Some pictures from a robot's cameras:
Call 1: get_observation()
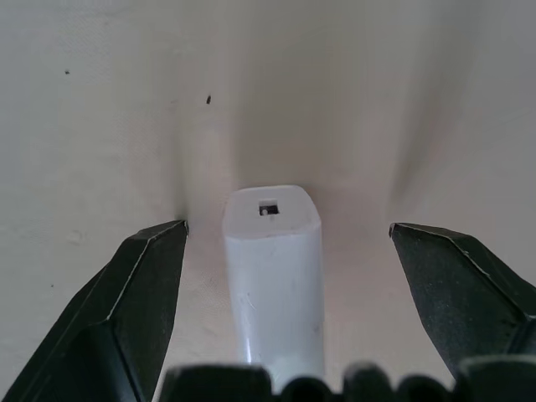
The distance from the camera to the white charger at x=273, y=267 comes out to 7.8cm.
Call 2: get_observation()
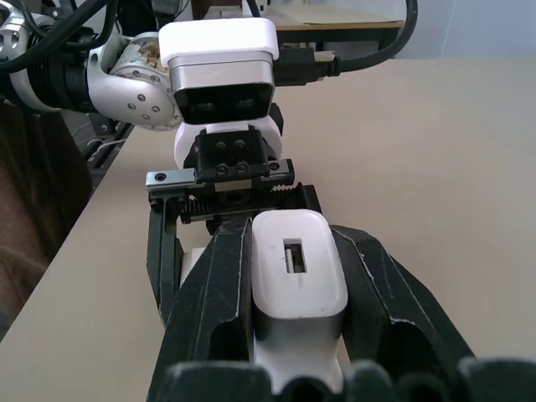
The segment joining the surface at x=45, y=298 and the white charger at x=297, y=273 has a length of 19.2cm.
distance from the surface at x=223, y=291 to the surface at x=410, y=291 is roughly 3.6cm
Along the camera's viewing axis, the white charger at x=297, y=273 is 7.9cm out.
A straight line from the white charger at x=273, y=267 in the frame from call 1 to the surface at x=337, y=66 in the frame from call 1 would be 5.8cm long.
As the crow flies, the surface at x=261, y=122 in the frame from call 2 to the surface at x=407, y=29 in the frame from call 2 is 8.4cm.
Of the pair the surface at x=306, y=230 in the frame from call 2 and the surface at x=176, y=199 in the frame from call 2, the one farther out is the surface at x=176, y=199 in the frame from call 2.
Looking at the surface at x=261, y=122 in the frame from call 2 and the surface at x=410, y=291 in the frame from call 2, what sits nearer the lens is the surface at x=410, y=291 in the frame from call 2.
